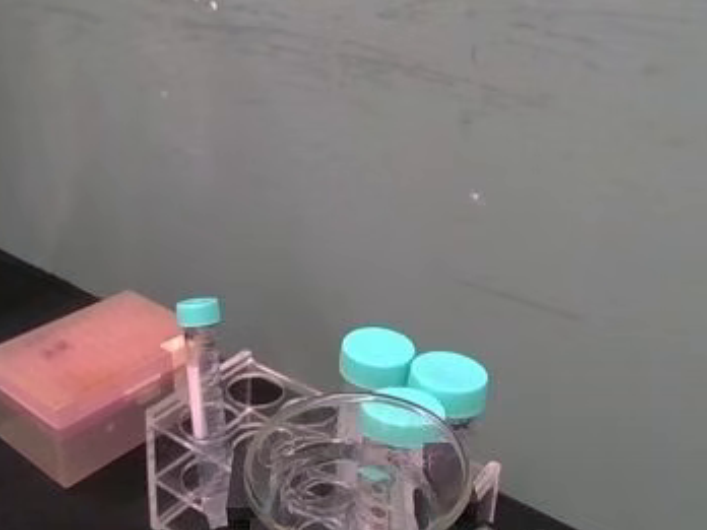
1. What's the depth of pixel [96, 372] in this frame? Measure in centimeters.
45.0 centimeters
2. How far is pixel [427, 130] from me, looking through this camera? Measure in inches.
29.1 inches
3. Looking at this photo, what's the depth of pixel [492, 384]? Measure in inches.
31.3 inches
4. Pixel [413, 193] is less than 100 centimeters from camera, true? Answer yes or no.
Yes
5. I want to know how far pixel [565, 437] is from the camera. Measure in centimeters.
77.0 centimeters
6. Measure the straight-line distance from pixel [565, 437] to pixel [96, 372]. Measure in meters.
0.476 meters
